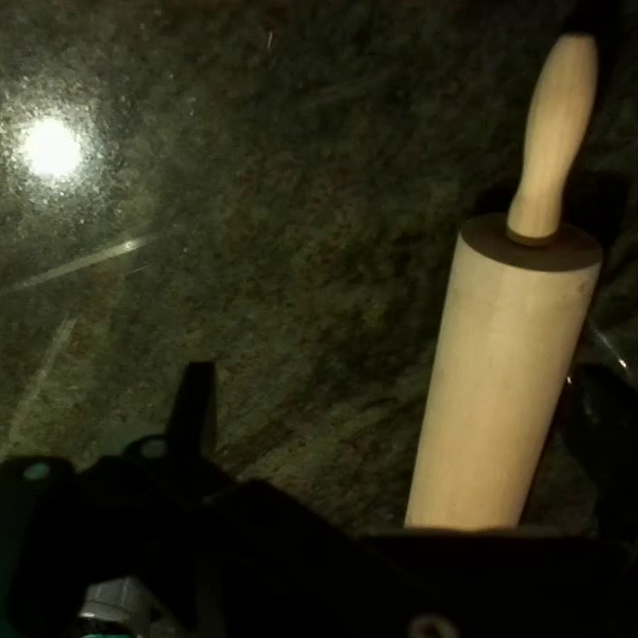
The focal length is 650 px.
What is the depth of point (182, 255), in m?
0.349
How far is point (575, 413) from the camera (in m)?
0.156
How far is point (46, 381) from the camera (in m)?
0.402
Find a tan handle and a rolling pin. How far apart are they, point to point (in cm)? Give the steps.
Tan handle: pixel (565, 85), depth ≈ 25.8 cm
Rolling pin: pixel (526, 258), depth ≈ 27.8 cm
Difference across the image ≈ 6.7 cm
Depth difference = 27.8 - 25.8 = 2.0 cm
Distance = √(difference across the image² + depth difference²) = √(6.7² + 2.0²) = 7.0 cm
